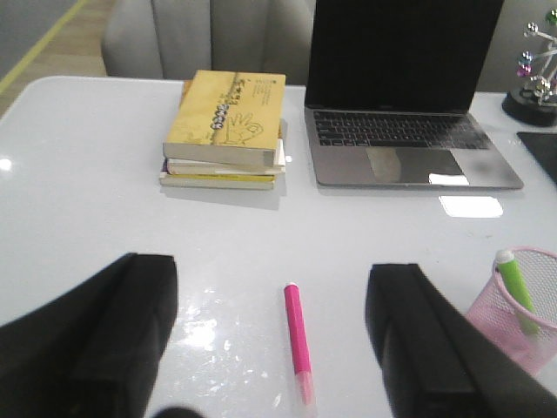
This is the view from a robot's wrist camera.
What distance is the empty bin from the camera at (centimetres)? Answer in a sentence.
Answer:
I can't see the empty bin here.
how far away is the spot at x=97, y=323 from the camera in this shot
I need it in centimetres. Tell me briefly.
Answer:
About 8.3 centimeters.
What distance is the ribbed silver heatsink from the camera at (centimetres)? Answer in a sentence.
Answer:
The camera can't see the ribbed silver heatsink from here.
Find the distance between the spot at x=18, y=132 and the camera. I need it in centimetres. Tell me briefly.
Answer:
About 64.1 centimeters from the camera.
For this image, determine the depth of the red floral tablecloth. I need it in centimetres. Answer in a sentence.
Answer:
This image doesn't seem to have a red floral tablecloth in it.
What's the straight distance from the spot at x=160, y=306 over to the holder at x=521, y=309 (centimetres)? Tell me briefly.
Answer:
Around 34.7 centimeters.
